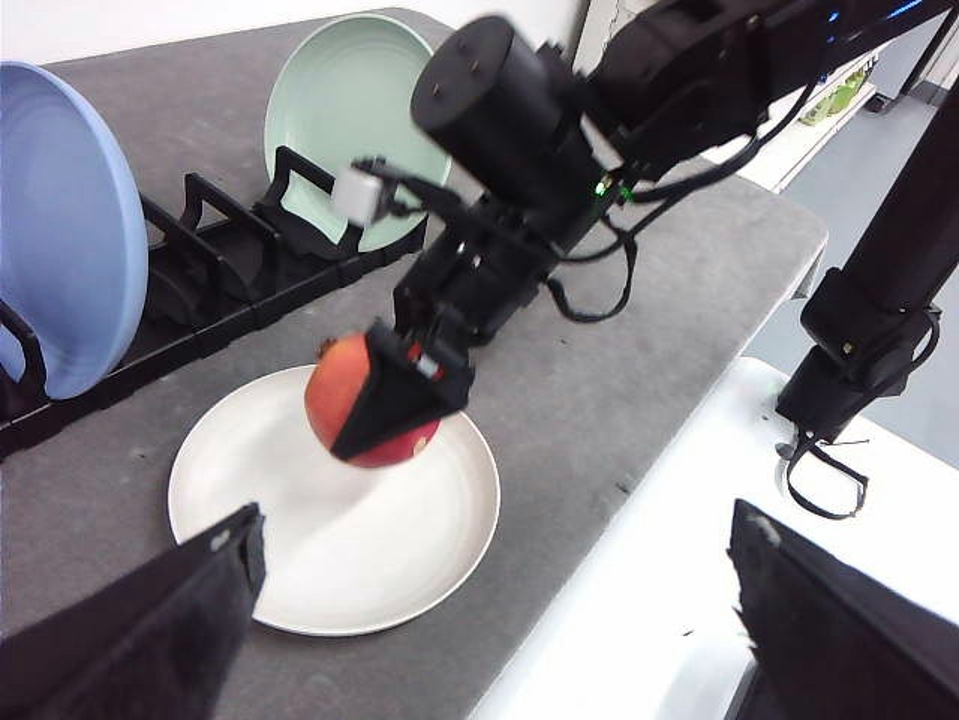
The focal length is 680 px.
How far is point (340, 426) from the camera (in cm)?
37.6
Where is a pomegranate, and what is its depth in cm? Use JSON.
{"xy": [340, 374], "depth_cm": 37.9}
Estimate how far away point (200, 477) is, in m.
0.428
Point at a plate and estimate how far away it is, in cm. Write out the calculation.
Position in the image: (367, 546)
Edge pixels: (175, 459), (481, 556)
Span in pixels = sqrt((481 - 175)^2 + (556 - 459)^2) = 321 px
Real span ≈ 19.8 cm
Depth = focal length * real span / span in pixels = 680 * 19.8 / 321 = 41.9 cm
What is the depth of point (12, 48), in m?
0.749
